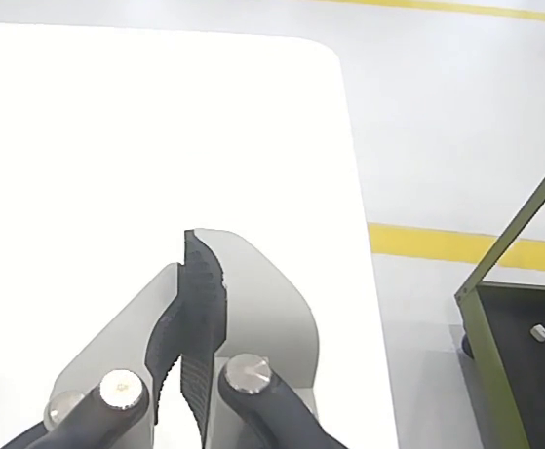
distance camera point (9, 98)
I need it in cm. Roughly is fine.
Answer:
Roughly 44 centimeters.
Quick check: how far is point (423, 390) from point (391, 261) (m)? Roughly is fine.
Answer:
They're about 0.34 meters apart.
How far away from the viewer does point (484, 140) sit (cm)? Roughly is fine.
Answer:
161 centimeters.
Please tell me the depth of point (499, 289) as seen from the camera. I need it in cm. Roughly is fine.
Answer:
Close to 99 centimeters.
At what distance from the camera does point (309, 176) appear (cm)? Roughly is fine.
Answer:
Around 41 centimeters.
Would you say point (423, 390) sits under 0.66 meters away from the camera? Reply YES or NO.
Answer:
NO.
